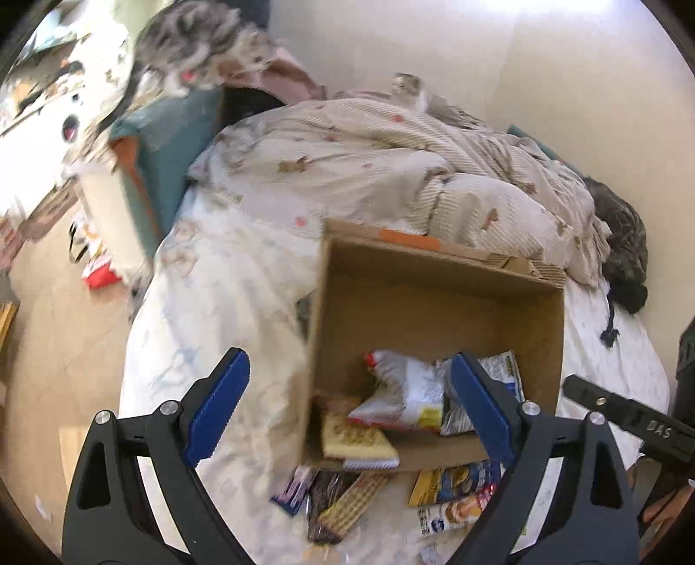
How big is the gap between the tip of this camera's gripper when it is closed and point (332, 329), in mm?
156

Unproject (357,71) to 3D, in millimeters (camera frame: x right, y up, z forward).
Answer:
(46, 1144, 1155)

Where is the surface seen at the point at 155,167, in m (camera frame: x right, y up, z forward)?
(-0.305, 0.174, 0.312)

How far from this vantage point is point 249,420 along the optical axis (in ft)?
0.789

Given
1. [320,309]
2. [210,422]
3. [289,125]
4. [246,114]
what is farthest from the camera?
[246,114]

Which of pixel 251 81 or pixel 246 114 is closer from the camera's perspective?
pixel 251 81

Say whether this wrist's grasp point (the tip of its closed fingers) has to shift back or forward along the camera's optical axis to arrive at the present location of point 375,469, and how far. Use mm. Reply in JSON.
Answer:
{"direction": "forward", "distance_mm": 39}

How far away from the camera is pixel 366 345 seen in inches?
11.30

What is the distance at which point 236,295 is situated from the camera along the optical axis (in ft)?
1.134

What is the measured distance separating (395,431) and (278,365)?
0.497 feet

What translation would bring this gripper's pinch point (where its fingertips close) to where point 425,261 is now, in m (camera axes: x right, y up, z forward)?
(0.065, 0.049, 0.091)

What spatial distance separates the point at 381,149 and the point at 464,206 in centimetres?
22.6

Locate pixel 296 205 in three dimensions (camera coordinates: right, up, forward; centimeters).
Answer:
(-10.1, 14.0, 49.6)

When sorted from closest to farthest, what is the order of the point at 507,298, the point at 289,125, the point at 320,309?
the point at 320,309 → the point at 507,298 → the point at 289,125

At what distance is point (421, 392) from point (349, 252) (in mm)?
139

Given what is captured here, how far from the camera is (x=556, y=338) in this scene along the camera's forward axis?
236 mm

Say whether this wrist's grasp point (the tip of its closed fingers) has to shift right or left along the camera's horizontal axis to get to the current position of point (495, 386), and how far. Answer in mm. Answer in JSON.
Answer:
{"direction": "right", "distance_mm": 52}

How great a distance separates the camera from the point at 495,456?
6.1cm

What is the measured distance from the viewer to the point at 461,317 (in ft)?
1.025

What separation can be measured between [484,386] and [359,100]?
2.186 feet

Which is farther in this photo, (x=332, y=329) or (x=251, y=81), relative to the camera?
(x=251, y=81)

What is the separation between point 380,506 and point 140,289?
2.519 feet

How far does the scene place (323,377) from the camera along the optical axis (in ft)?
0.890

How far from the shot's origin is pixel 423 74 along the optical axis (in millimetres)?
1178

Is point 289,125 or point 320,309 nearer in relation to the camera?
point 320,309

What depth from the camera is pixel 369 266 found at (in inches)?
9.87

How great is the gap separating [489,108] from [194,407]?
78.39 inches
